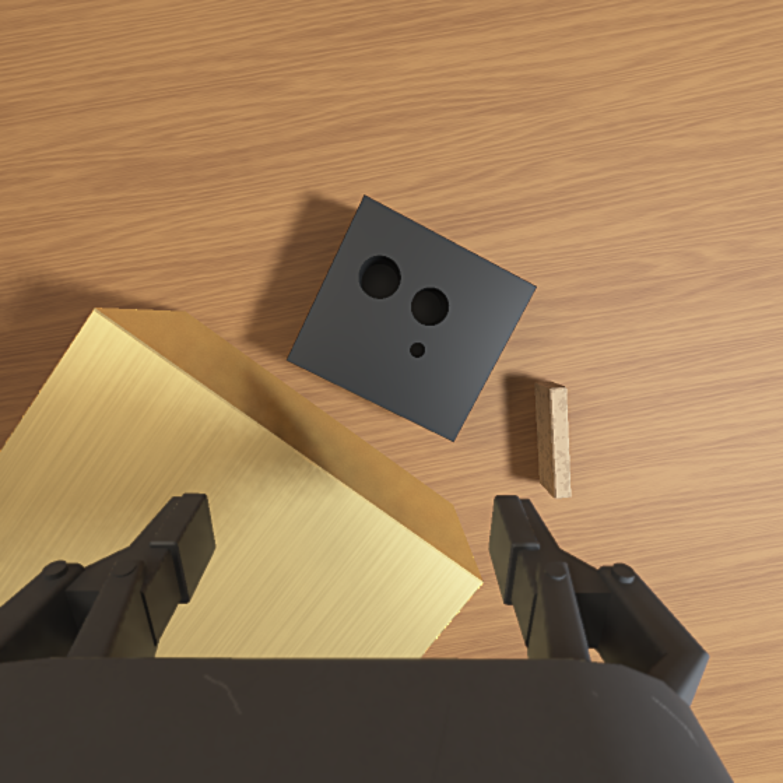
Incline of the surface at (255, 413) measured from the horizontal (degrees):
89
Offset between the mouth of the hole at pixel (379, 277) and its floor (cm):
3
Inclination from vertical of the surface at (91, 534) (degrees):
90
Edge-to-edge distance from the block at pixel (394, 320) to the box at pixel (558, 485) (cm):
3
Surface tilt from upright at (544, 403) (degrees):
1
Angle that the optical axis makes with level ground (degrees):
81
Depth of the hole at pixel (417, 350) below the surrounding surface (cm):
1
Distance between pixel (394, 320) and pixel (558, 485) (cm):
12
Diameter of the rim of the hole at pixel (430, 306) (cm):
2
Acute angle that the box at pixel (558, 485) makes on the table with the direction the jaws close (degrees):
84
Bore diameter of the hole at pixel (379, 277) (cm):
2
